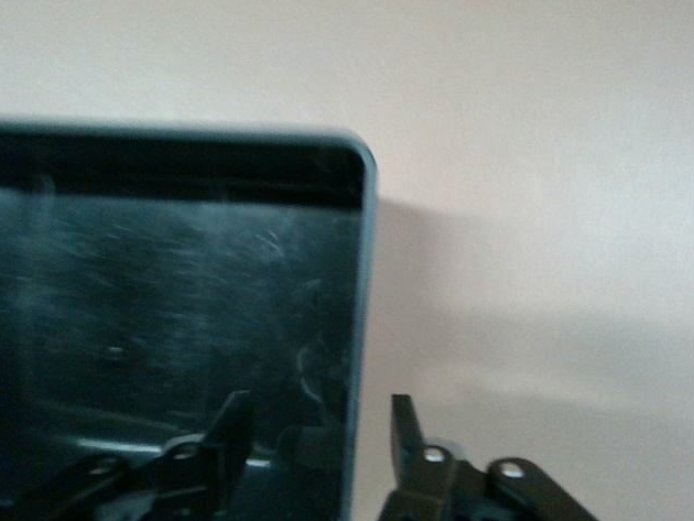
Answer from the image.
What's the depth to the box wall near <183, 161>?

Approx. 0.21 meters.

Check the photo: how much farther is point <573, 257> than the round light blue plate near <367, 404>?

Not in the image.

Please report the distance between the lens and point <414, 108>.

Approx. 0.24 meters.

